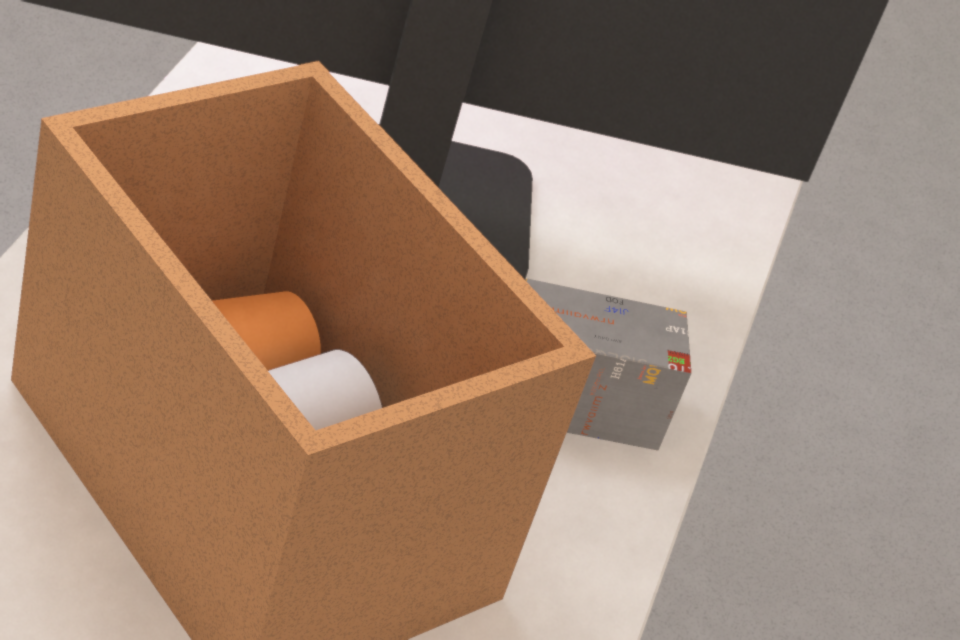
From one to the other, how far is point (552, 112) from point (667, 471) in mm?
293

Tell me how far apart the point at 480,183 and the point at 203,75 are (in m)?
0.250

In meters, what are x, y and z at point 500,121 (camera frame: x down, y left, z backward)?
(-0.170, -0.018, -1.669)

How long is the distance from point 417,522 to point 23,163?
1792 mm

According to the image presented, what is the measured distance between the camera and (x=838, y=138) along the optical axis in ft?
10.990

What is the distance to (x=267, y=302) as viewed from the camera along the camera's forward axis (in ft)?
4.274

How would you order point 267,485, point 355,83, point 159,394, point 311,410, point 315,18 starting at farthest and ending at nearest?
1. point 355,83
2. point 315,18
3. point 311,410
4. point 159,394
5. point 267,485

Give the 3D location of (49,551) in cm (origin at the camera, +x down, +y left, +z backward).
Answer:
(14.3, 26.6, -120.5)

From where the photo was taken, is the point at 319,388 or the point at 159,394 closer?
the point at 159,394

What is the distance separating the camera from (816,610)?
98.32 inches

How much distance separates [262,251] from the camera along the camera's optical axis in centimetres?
135.3

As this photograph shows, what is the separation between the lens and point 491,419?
110.1 cm

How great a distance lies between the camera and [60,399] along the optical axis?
1.247 meters

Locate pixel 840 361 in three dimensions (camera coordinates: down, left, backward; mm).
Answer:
(62, -535, -2892)

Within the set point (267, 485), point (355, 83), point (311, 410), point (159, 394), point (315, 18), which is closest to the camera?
point (267, 485)

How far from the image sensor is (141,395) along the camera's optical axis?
1.150m

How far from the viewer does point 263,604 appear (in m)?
1.093

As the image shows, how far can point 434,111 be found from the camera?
1.458 meters

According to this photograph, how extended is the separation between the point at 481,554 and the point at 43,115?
6.036 ft

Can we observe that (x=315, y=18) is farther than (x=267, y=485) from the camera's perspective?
Yes

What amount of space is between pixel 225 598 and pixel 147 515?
9.0cm

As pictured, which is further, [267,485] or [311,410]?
[311,410]

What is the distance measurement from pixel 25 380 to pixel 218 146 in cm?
20.3
